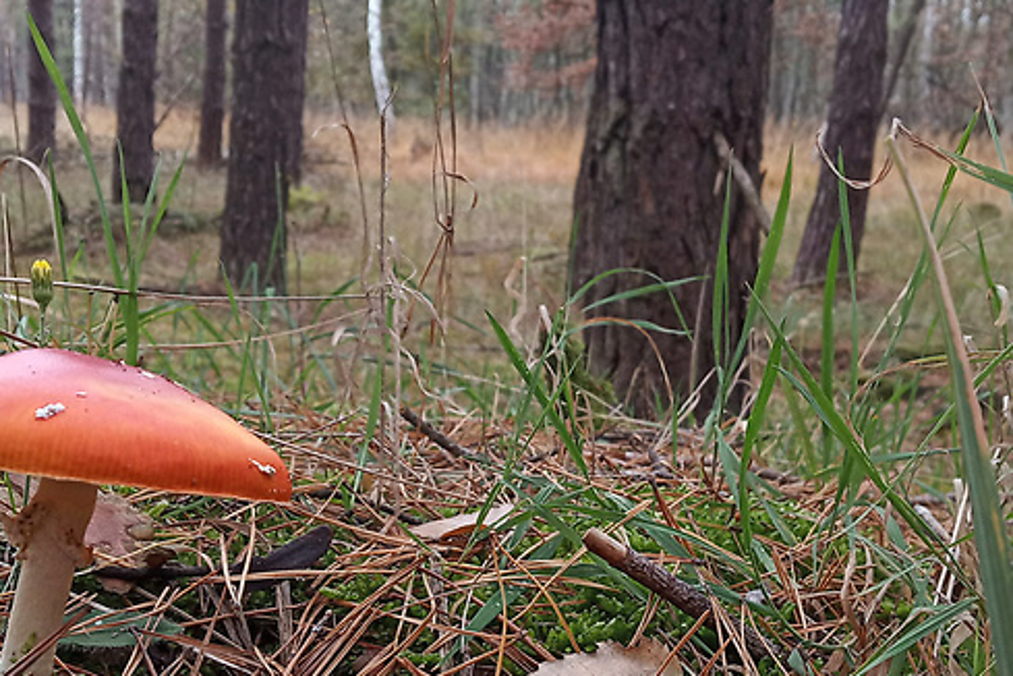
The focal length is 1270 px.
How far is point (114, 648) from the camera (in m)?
0.415
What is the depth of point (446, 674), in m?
0.404
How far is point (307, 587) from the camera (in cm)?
46.0
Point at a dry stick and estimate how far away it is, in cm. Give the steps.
Pixel: (666, 585)
Opposite edges: (585, 533), (779, 658)
Span in pixels = √((779 - 585)² + (658 - 533)²) = 231 px
Real span ≈ 7.4 cm
Depth = focal length · real span / span in pixels = 1270 · 7.4 / 231 = 40.7 cm
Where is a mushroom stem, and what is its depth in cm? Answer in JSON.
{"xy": [44, 575], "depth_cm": 35.6}
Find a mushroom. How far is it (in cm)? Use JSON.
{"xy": [69, 461], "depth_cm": 30.3}
